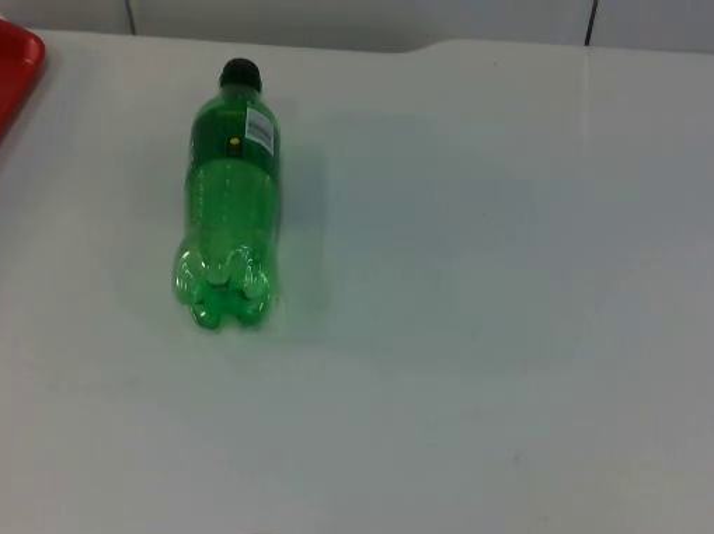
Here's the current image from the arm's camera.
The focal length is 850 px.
For the green bottle to end up horizontally centred in the image, which way sideways does it need to move? Right.
At a 94mm opening, is the green bottle too wide for the gripper fingers? Answer yes or no. No.
